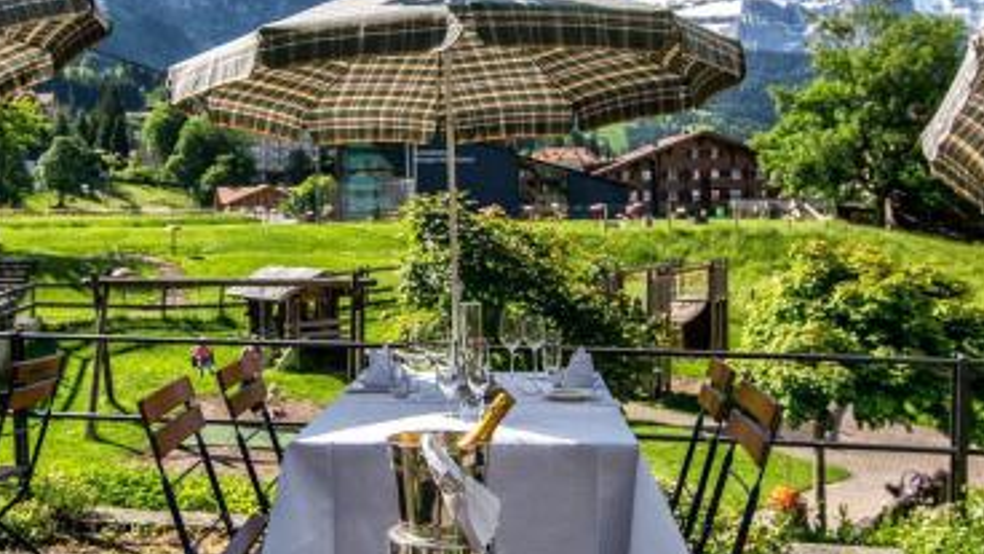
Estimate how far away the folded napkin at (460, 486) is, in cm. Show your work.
Edges: (422, 436), (494, 541)
True span ≈ 21.0 cm
Apparent span = √((494 - 422)² + (541 - 436)²) = 127 px
Focal length ≈ 1130 px
Distance = focal length · true span / apparent span = 1130 · 21.0 / 127 = 186.9 cm
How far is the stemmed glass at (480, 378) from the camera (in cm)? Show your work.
Edges: (472, 337), (481, 411)
True span ≈ 27.2 cm
Apparent span = √((481 - 472)² + (411 - 337)²) = 75 px
Distance = focal length · true span / apparent span = 1130 · 27.2 / 75 = 409.8 cm
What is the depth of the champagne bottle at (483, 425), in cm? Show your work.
Edges: (509, 392), (463, 454)
True span ≈ 13.3 cm
Apparent span = √((509 - 463)² + (454 - 392)²) = 77 px
Distance = focal length · true span / apparent span = 1130 · 13.3 / 77 = 195.2 cm
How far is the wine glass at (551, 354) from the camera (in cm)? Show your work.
Edges: (549, 324), (549, 378)
True span ≈ 21.9 cm
Apparent span = 378 - 324 = 54 px
Distance = focal length · true span / apparent span = 1130 · 21.9 / 54 = 458.3 cm
